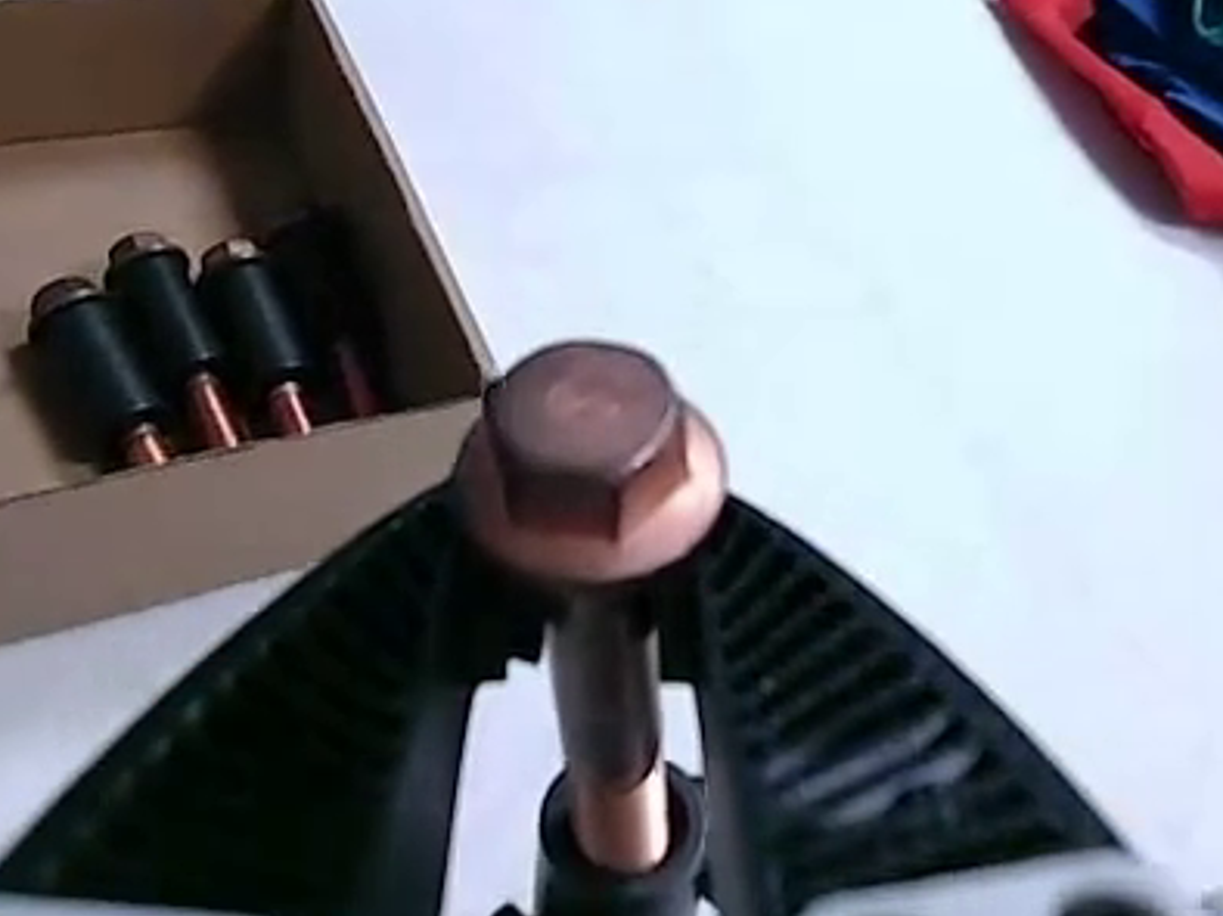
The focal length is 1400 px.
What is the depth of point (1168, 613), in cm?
36.3
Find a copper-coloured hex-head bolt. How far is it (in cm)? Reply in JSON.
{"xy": [588, 473], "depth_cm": 11.1}
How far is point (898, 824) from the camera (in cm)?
8.6
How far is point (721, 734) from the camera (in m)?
0.096
